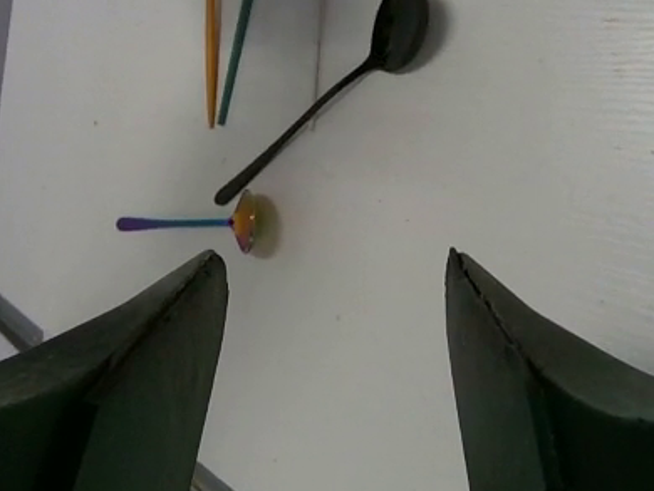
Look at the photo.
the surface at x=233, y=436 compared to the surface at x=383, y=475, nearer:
surface at x=383, y=475
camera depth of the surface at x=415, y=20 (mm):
303
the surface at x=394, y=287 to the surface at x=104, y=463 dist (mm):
260
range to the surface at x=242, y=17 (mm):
427
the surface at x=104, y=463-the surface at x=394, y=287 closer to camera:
surface at x=104, y=463
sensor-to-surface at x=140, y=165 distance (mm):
524
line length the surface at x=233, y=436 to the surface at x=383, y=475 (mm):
126
